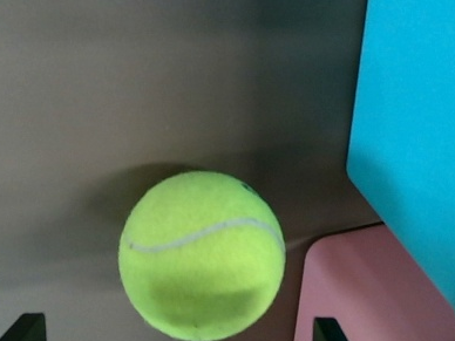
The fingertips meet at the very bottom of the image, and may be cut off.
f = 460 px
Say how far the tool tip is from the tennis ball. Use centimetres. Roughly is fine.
About 3 cm from the tennis ball.

